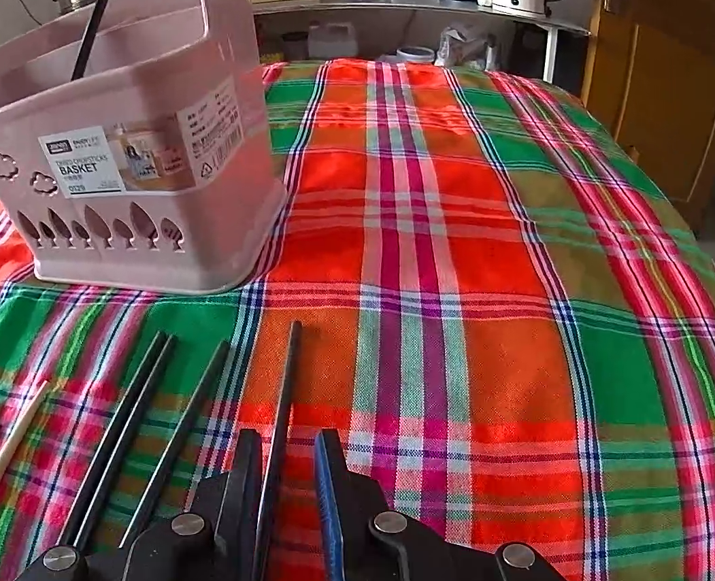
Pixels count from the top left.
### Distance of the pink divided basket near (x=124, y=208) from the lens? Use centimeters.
16.0 centimeters

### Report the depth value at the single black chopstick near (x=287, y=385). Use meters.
0.148 meters

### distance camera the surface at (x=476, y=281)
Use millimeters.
186 millimeters

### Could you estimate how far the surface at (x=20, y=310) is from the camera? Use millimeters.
177 millimeters

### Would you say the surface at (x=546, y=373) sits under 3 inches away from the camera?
nope

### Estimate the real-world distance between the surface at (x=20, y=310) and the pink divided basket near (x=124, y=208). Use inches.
3.9 inches

